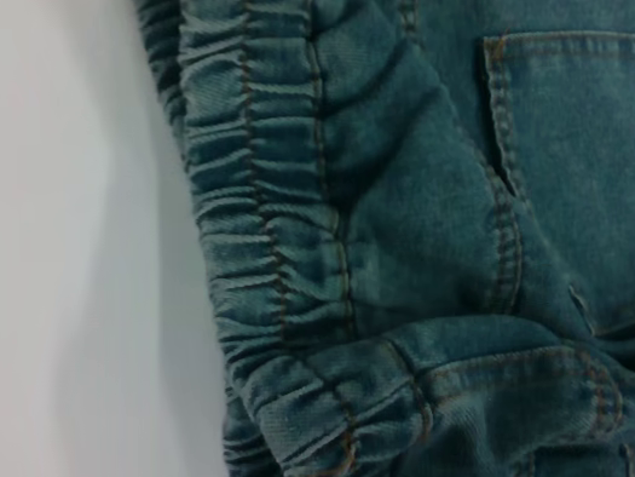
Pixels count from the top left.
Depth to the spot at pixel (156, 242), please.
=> About 202 millimeters.
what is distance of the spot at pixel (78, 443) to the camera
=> About 184 millimeters.
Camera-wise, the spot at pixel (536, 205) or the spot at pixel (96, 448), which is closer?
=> The spot at pixel (96, 448).
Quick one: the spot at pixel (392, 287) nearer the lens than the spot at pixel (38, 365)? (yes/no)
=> No.
